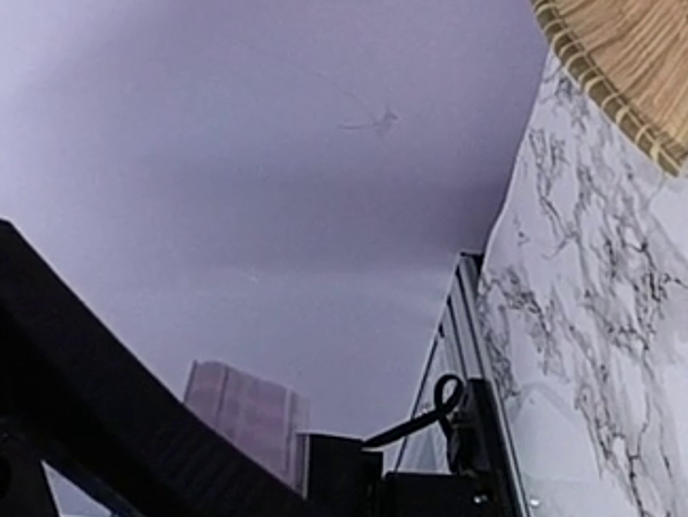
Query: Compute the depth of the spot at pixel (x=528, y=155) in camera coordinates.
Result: 17in
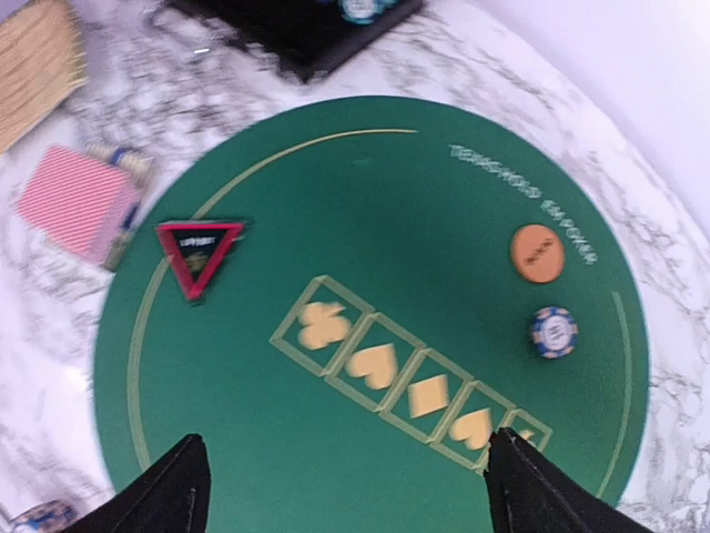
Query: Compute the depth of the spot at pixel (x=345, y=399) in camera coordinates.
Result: 10in
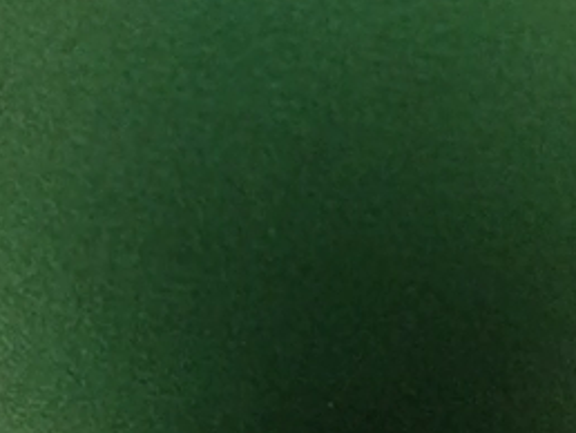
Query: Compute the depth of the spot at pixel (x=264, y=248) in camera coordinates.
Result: 3in
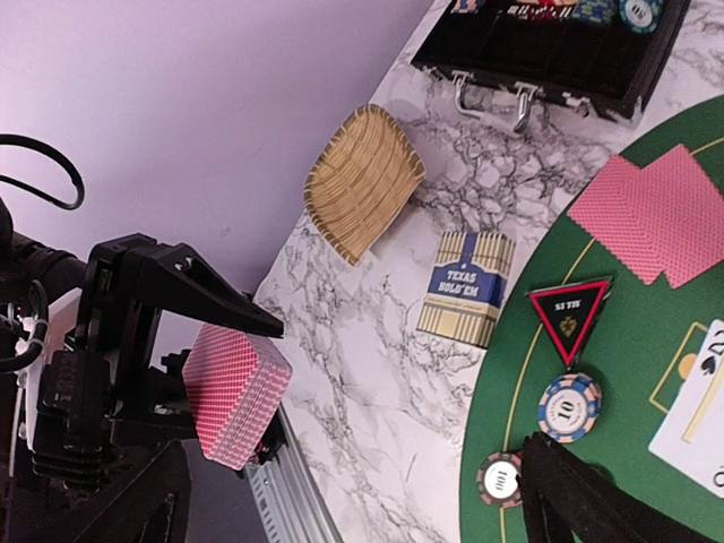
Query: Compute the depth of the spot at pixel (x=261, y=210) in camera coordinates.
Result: 25in
